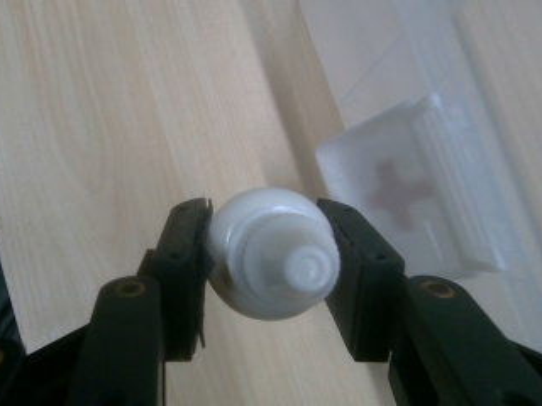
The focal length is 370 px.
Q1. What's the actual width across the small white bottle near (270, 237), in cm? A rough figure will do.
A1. About 3 cm, judging by the image.

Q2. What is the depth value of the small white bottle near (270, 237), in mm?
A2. Its depth is about 77 mm.

